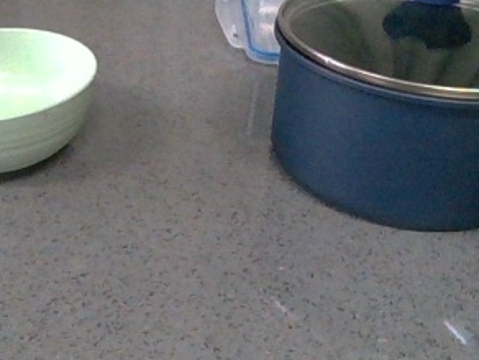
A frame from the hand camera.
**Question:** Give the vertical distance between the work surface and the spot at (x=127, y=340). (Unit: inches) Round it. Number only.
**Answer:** 0

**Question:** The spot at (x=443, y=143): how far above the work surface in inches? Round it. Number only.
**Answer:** 2

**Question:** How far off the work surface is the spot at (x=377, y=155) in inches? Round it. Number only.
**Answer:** 2

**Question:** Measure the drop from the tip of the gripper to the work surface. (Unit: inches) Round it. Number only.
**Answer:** 6

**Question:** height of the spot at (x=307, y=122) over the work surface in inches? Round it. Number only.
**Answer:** 2

